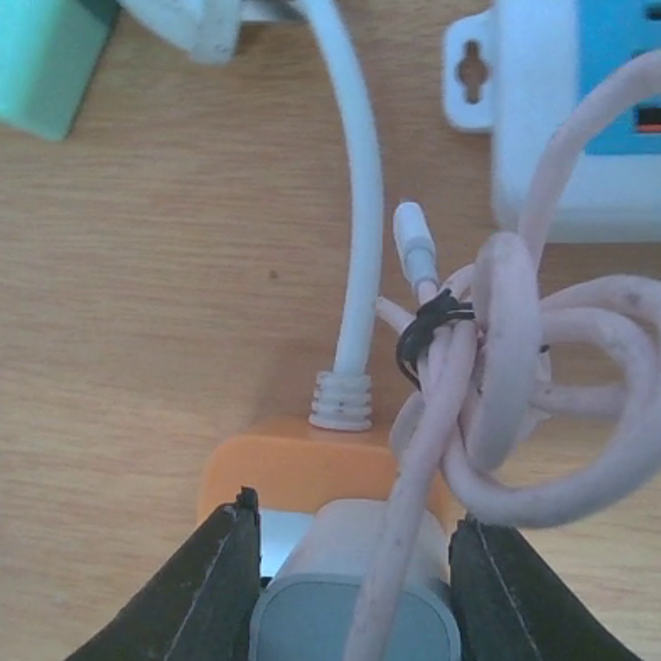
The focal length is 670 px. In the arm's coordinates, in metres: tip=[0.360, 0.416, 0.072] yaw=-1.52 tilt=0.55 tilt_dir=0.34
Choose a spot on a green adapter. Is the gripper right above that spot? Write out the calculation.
Green adapter: at (5, 14)
Spot straight below the gripper: (355, 540)
Gap right in the picture ~ -0.086 m
Gap up in the picture ~ 0.102 m
Picture right, in the arm's axes = (cos(yaw), sin(yaw)) = (cos(-1.52), sin(-1.52)) = (0.051, -0.999)
Picture up, in the arm's axes = (-sin(yaw), cos(yaw)) = (0.999, 0.051)
Move = gap right * picture right + gap up * picture up = -0.086 * (0.051, -0.999) + 0.102 * (0.999, 0.051) = (0.098, 0.091) m
Target = tip + move = (0.360, 0.416) + (0.098, 0.091) = (0.458, 0.507) m
Distance to move = sqrt(0.098**2 + 0.091**2) = 0.134 m
Lined up (within 0.02 m)? 0.134 >= 0.02, so no
